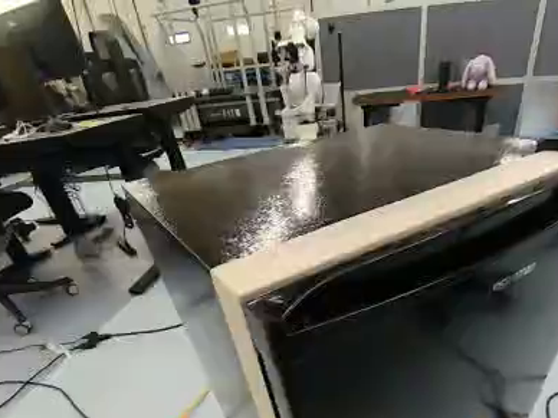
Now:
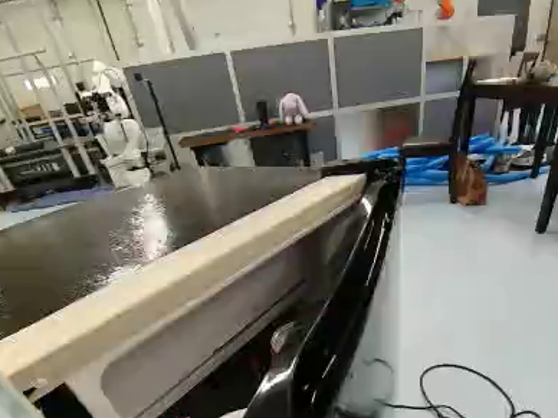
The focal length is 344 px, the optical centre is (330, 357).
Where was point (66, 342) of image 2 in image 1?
[285, 277]
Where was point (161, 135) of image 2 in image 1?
[338, 91]
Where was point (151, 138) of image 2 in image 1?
[328, 93]
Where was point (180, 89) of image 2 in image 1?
[366, 45]
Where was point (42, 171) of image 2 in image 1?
[226, 115]
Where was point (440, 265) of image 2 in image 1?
out of view
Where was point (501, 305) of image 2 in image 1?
out of view
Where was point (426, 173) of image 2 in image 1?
out of view
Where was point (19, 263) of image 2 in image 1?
[233, 194]
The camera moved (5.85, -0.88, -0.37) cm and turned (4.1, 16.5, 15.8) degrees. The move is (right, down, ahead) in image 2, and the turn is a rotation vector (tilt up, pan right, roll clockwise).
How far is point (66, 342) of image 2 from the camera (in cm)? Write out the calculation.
In image 1: (285, 277)
Lens distortion: small
Without the rotation = (285, 277) rotated by (-4.1, -16.5, -15.8) degrees = (161, 327)
Disparity in x = 161 - 66 = 95 px
Pixels from centre = 161 - 330 = -169 px
Depth = (focal length × move right - pixels from centre × move ahead) / disparity = (344 × 5.85 - (-169) × (-0.37)) / 95 = (2012.4 - 62.53) / 95 = 1949.87 / 95 = 20.5 cm
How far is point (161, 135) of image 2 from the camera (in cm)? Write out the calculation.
In image 1: (338, 91)
Lens distortion: small
Without the rotation = (338, 91) rotated by (-4.1, -16.5, -15.8) degrees = (168, 134)
Disparity in x = 168 - 161 = 7 px, too small to triangulate
Estimated depth ≈ 281.8 cm
